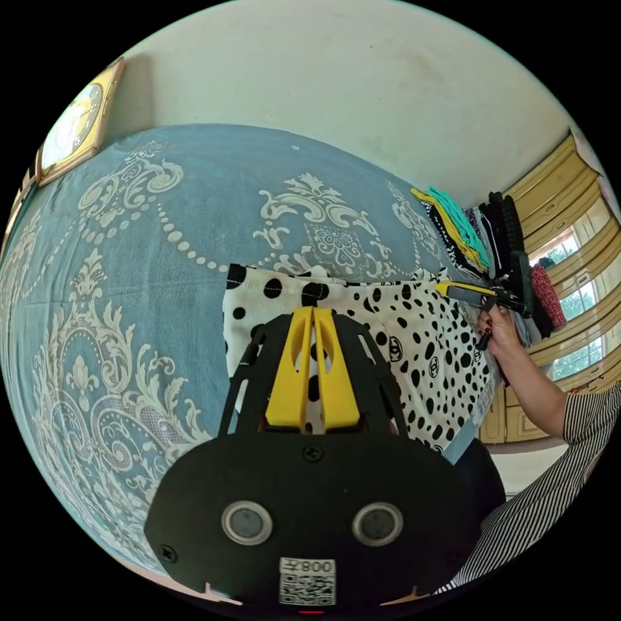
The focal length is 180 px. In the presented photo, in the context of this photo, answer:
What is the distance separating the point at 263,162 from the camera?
37.1 centimetres

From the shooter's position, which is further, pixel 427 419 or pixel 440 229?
pixel 440 229

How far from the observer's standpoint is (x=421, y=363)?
341 millimetres

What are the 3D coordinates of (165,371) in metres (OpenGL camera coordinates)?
(-0.188, -0.069, -0.182)

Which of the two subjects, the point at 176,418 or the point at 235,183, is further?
the point at 235,183

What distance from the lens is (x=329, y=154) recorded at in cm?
52.3

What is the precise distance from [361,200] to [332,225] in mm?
206

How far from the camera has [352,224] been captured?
0.42 m

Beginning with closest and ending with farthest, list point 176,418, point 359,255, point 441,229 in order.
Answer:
point 176,418
point 359,255
point 441,229

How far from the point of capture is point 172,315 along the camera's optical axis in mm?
206

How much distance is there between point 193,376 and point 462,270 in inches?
41.71

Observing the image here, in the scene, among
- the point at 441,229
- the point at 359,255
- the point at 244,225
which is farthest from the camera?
the point at 441,229

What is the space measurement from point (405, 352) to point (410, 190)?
96.8 cm

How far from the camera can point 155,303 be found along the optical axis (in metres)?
0.20

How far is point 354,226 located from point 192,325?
1.357 feet

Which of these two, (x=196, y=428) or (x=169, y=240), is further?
(x=169, y=240)

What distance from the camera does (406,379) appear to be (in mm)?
314

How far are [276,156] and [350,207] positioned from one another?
26.6 centimetres

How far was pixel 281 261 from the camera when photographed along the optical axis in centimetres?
30.2

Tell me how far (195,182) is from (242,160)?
151 millimetres

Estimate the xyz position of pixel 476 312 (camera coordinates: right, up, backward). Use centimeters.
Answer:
(73.6, 2.4, -62.9)

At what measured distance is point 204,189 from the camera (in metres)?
0.28

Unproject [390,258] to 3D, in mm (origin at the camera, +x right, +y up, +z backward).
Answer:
(201, 154, -439)
